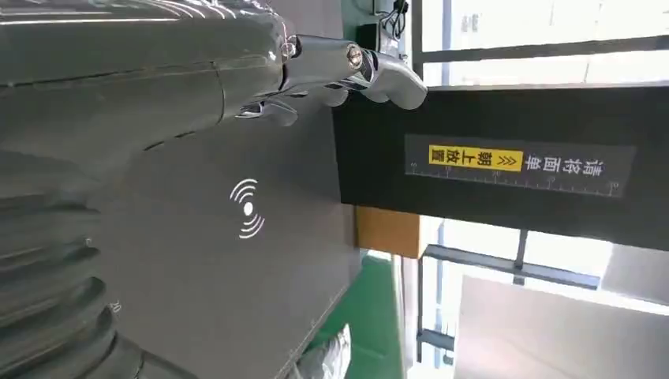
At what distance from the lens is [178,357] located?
23.7cm

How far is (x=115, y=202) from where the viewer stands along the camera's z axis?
18.8 centimetres
